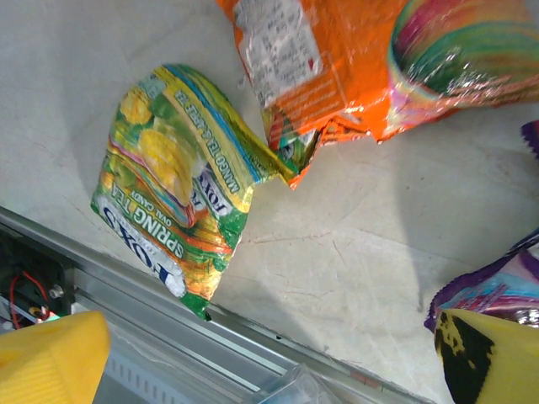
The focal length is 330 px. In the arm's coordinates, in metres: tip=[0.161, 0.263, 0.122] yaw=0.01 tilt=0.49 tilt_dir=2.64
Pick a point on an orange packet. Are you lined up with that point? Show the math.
Orange packet: pixel (337, 50)
Going straight down, the gripper lands at: (352, 223)
Gap right in the image ≈ 0.000 m
Gap up in the image ≈ 0.085 m
Image right, in the arm's axes = (cos(yaw), sin(yaw)) = (cos(0.01), sin(0.01)) = (1.000, 0.010)
Image up, in the arm's axes = (-sin(yaw), cos(yaw)) = (-0.010, 1.000)
Move = gap right × image right + gap up × image up = 0.000 × (1.000, 0.010) + 0.085 × (-0.010, 1.000) = (-0.001, 0.085) m
Goal = tip + move = (0.161, 0.263) + (-0.001, 0.085) = (0.160, 0.348) m
Distance to move = √((-0.001)² + 0.085²) = 0.085 m
Lined up (within 0.02 m)? 0.085 ≥ 0.02, so no
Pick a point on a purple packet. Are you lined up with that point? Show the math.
Purple packet: pixel (505, 282)
Going straight down, the gripper lands at: (352, 223)
Gap right in the image ≈ 0.070 m
Gap up in the image ≈ -0.009 m
Image right, in the arm's axes = (cos(yaw), sin(yaw)) = (cos(0.01), sin(0.01)) = (1.000, 0.010)
Image up, in the arm's axes = (-sin(yaw), cos(yaw)) = (-0.010, 1.000)
Move = gap right × image right + gap up × image up = 0.070 × (1.000, 0.010) + (-0.009) × (-0.010, 1.000) = (0.070, -0.008) m
Goal = tip + move = (0.161, 0.263) + (0.070, -0.008) = (0.231, 0.255) m
Distance to move = √(0.070² + (-0.008)²) = 0.070 m
Lined up (within 0.02 m)? 0.070 ≥ 0.02, so no
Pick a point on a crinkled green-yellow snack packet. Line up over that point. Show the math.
Crinkled green-yellow snack packet: pixel (173, 180)
Going straight down, the gripper lands at: (352, 223)
Gap right in the image ≈ -0.101 m
Gap up in the image ≈ 0.025 m
Image right, in the arm's axes = (cos(yaw), sin(yaw)) = (cos(0.01), sin(0.01)) = (1.000, 0.010)
Image up, in the arm's axes = (-sin(yaw), cos(yaw)) = (-0.010, 1.000)
Move = gap right × image right + gap up × image up = -0.101 × (1.000, 0.010) + 0.025 × (-0.010, 1.000) = (-0.101, 0.024) m
Goal = tip + move = (0.161, 0.263) + (-0.101, 0.024) = (0.060, 0.287) m
Distance to move = √((-0.101)² + 0.024²) = 0.104 m
Lined up already (within 0.02 m)? 0.104 ≥ 0.02, so no
